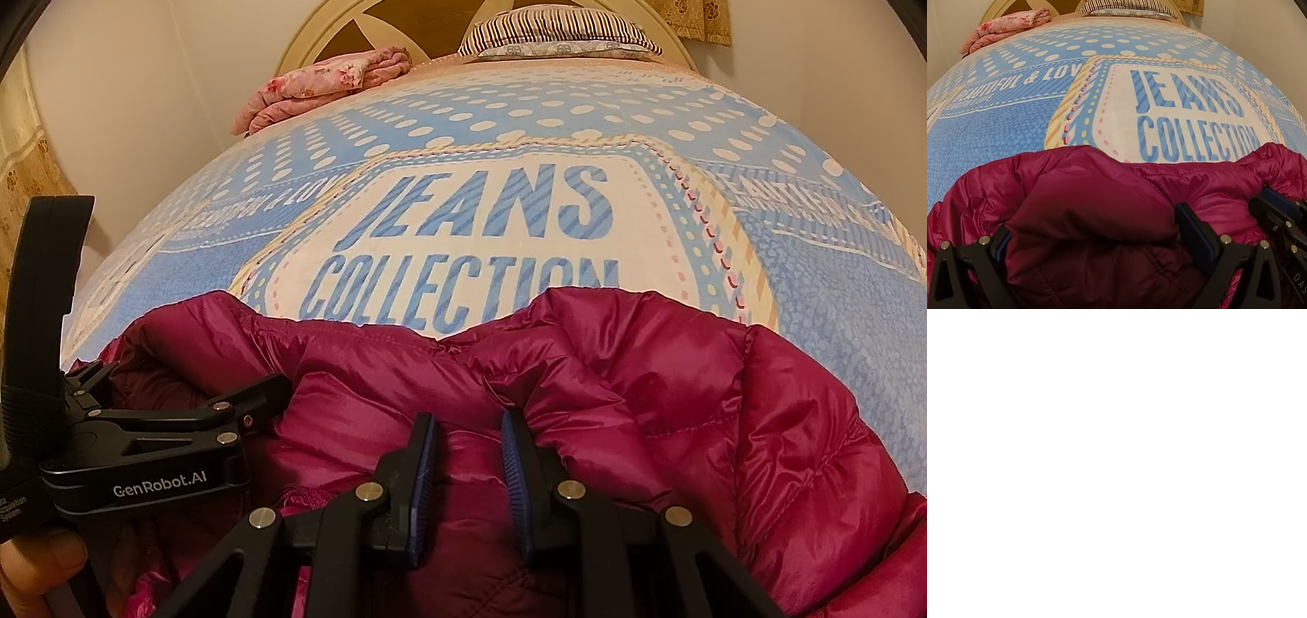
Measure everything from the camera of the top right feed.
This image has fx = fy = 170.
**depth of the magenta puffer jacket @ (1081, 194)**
Roughly 75 millimetres from the viewpoint.

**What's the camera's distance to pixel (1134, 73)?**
I'd say 209 millimetres.

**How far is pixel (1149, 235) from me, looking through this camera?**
I'd say 80 millimetres.

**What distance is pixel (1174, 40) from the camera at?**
Roughly 370 millimetres from the viewpoint.

